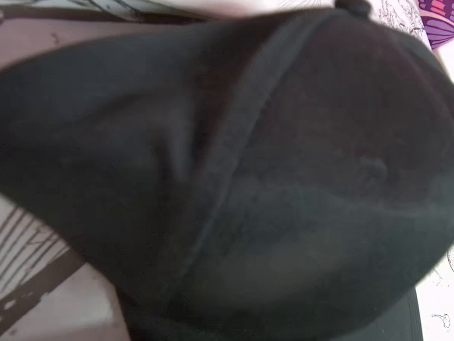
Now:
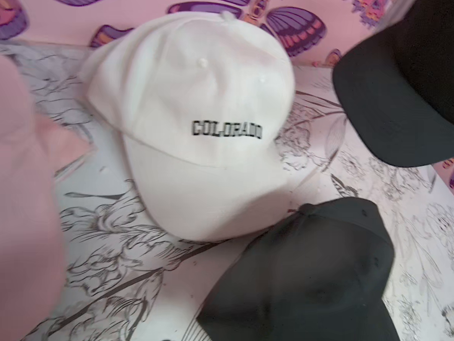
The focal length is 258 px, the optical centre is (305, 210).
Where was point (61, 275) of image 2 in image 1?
out of view
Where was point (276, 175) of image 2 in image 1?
out of view
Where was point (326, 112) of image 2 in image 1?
out of view
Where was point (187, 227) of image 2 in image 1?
out of view
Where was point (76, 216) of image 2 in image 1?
out of view
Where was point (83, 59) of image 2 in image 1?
out of view
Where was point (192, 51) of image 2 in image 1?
out of view
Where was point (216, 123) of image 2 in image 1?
out of view
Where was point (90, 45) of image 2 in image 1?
out of view
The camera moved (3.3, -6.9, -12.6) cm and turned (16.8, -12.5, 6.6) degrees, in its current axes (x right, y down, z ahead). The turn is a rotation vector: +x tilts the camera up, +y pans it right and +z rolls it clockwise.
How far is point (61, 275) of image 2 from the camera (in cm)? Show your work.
In image 1: out of view, so can't triangulate
Depth: about 18.7 cm
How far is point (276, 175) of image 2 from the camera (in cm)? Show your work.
In image 1: out of view, so can't triangulate
Depth: about 33.9 cm
